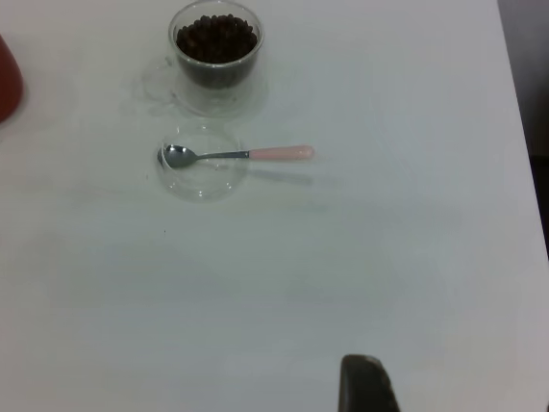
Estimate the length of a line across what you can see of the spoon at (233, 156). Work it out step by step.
Physical span ~ 14.8 cm
Opposite edges: (158, 156), (312, 156)
Apparent span = 312 - 158 = 154 px
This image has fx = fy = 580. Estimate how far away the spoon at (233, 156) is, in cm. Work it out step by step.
Depth = focal length * physical span / apparent span = 580 * 14.8 / 154 = 55.7 cm
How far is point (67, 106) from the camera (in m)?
0.595
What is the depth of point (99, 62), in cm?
62.4
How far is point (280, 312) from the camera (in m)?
0.490
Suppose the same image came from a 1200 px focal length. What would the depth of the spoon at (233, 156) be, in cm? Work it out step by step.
Depth = focal length * physical span / apparent span = 1200 * 14.8 / 154 = 115.3 cm
